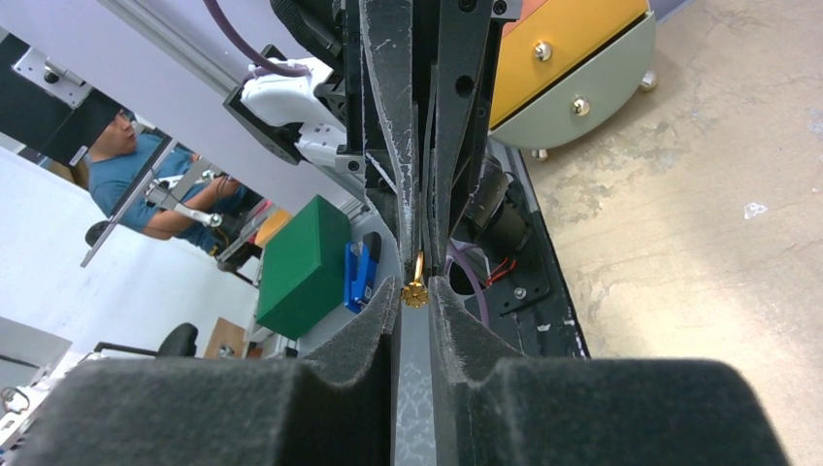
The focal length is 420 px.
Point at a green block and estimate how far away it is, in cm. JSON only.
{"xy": [301, 279], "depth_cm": 71.1}
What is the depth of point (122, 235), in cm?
232.7
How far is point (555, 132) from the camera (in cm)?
52.9
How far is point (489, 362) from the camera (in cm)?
7.5
